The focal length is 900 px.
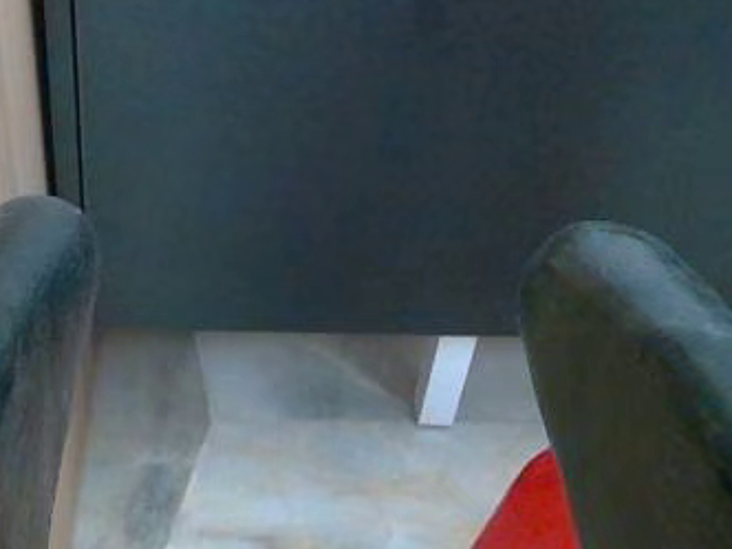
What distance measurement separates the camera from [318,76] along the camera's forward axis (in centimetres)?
58.6

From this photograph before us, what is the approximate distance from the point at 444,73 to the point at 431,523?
18.45 inches

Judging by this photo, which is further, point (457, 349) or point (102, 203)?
point (457, 349)

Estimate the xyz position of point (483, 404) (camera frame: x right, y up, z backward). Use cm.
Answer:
(12.4, -14.2, -102.3)

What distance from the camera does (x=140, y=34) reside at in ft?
1.784

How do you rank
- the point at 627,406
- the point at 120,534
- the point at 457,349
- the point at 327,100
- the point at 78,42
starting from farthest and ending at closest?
the point at 457,349 > the point at 120,534 > the point at 327,100 > the point at 78,42 > the point at 627,406

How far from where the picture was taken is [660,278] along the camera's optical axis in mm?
91

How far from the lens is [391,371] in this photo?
1037 mm

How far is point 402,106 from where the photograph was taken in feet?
2.009

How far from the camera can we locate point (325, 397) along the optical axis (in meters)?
0.992

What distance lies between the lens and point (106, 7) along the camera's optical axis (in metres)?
0.529

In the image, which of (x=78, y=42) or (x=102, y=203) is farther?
(x=102, y=203)

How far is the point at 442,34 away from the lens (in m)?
0.585

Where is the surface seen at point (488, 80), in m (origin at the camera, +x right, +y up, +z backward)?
(0.079, 0.131, -0.612)

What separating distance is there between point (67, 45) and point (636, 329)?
0.523 m

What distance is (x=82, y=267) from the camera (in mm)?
95

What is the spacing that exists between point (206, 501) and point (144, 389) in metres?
0.159

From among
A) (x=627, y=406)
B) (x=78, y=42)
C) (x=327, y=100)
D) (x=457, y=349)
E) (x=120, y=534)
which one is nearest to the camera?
(x=627, y=406)

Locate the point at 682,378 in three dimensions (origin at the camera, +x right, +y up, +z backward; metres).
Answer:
(0.025, -0.008, -0.078)

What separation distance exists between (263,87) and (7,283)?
52.2 cm

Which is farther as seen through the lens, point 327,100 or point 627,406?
point 327,100

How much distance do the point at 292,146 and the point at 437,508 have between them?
0.445 m

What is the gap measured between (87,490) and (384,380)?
0.350 m
